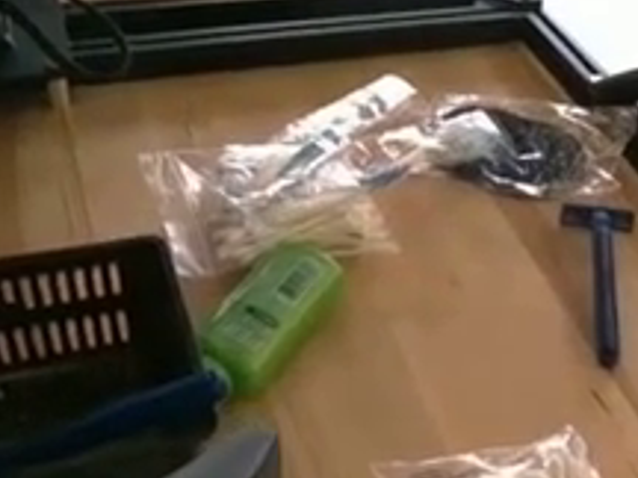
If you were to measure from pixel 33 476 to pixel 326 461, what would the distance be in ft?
0.371

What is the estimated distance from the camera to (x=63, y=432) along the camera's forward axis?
33.8 cm

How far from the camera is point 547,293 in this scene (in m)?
0.462

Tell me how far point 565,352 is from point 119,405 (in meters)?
0.205

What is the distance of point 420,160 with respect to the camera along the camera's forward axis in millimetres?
521

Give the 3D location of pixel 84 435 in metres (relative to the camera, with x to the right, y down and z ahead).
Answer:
(-0.079, 0.068, 0.337)

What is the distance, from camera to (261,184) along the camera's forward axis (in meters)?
0.473

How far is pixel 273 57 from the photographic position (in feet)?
2.056

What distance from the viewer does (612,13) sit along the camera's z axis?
266.0cm

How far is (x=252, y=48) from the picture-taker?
0.620 metres

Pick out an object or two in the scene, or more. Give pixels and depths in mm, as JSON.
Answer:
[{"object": "green tube", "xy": [264, 317], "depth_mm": 417}, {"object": "dark razor", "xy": [604, 272], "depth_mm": 458}]

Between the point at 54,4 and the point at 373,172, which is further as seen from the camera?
the point at 54,4

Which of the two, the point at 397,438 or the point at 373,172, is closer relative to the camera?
the point at 397,438

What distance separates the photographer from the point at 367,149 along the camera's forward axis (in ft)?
1.653

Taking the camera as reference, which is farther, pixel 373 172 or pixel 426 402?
pixel 373 172

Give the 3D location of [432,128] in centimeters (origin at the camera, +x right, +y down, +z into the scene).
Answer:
(6.6, -6.2, 54.1)

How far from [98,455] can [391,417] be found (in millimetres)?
127

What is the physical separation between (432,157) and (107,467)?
0.871 feet
